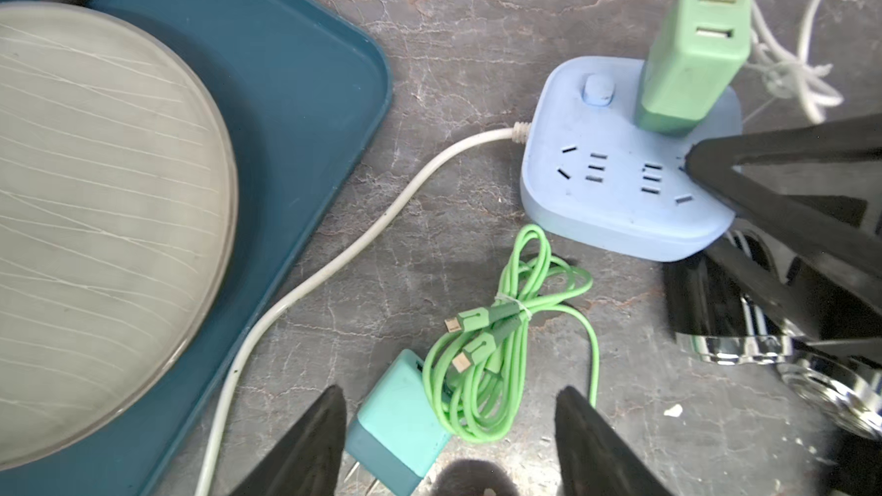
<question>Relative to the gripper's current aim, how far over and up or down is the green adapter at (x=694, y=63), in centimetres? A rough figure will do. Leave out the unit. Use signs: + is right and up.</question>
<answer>[+9, +8]</answer>
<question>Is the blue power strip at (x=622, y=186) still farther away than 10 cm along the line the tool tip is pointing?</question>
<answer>No.</answer>
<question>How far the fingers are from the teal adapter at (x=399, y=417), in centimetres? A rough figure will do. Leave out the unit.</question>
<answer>7</answer>
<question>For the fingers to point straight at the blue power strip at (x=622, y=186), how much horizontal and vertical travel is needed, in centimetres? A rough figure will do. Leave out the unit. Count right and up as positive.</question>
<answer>[+7, +3]</answer>
